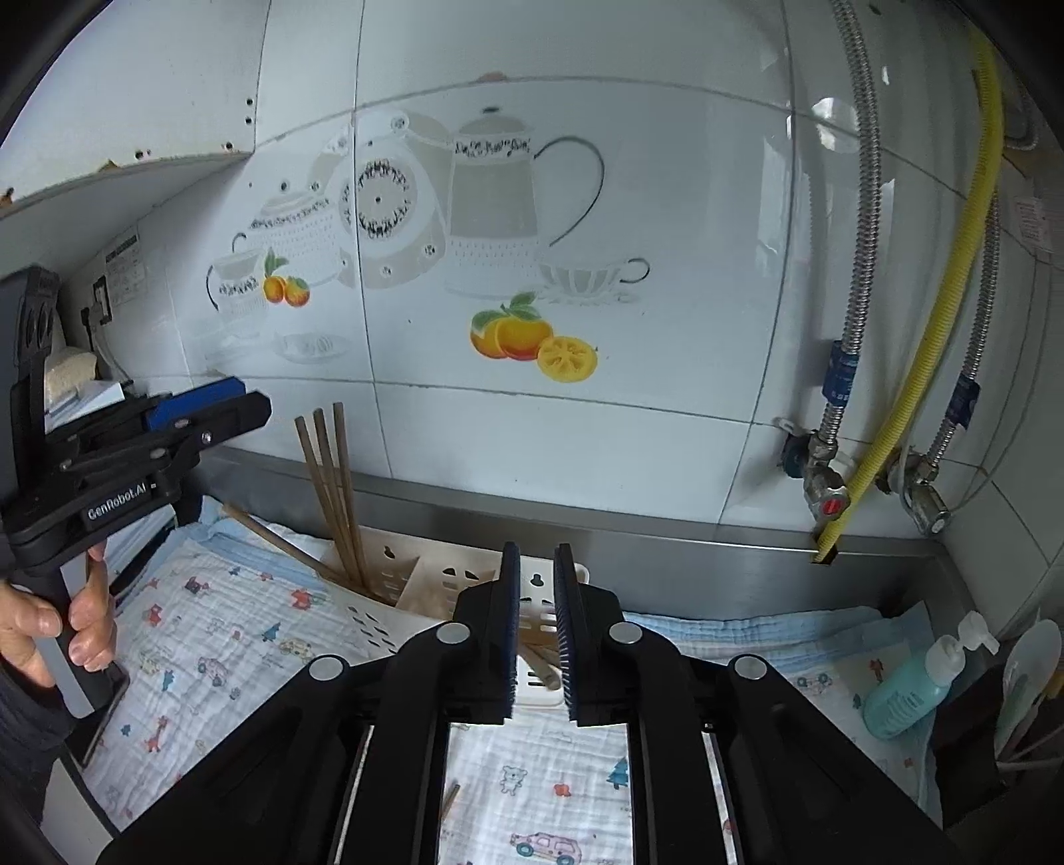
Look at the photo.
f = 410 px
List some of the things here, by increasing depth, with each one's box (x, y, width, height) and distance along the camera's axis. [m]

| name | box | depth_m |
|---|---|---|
| metal valve | [779, 427, 71, 96] | 0.283 |
| wooden chopstick | [313, 408, 45, 167] | 0.291 |
| white plastic basket | [361, 527, 228, 181] | 0.300 |

